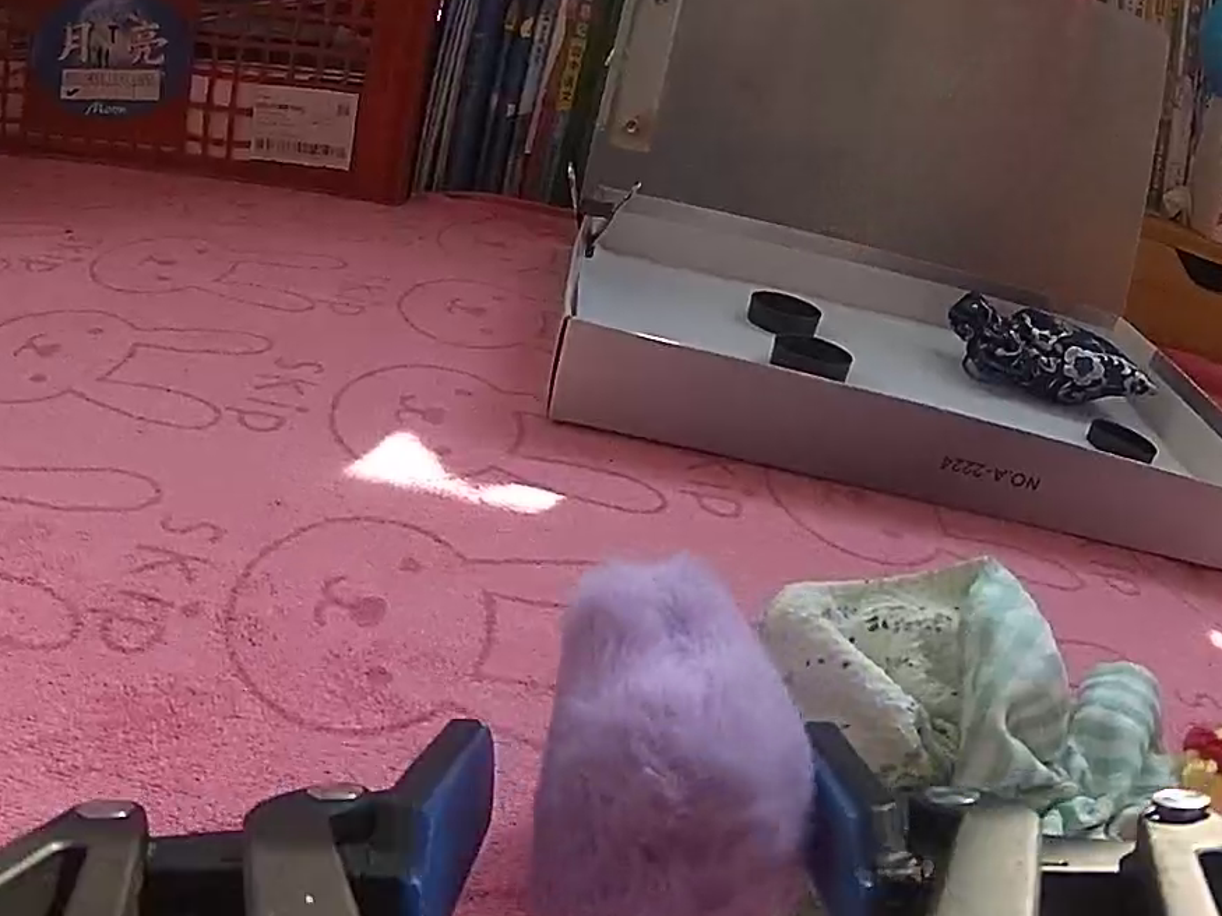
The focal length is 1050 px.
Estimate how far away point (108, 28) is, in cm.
49.4
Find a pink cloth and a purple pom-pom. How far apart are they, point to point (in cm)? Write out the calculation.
Pink cloth: at (88, 520), depth ≈ 23.7 cm
Purple pom-pom: at (668, 799), depth ≈ 12.0 cm
Offset in the image plane ≈ 14.6 cm
Depth offset = 23.7 − 12.0 = 11.7 cm
Distance = √(offset in the image plane² + depth offset²) = √(14.6² + 11.7²) = 18.7 cm
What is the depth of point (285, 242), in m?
0.45
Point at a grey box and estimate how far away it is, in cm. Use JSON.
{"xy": [926, 450], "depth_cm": 34.1}
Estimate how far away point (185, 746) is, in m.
0.18
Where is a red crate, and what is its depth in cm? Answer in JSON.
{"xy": [158, 59], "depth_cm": 50.5}
